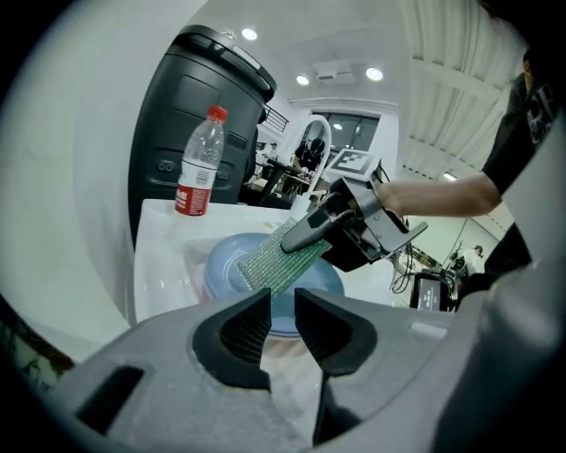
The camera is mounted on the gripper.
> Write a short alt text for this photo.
A hand-held gripper holds a green scrubbing pad over a blue plate on a white surface, seen from another gripper's camera.
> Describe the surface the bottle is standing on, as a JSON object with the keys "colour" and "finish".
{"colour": "white", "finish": "smooth"}
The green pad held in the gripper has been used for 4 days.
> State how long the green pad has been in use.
The green pad has been in use for 4 days.
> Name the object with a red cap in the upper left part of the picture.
A clear plastic bottle
> Tell me the distance from the viewpoint to the plate near (x=229, y=264). Round it.
22cm
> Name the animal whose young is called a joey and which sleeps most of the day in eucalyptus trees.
The koala
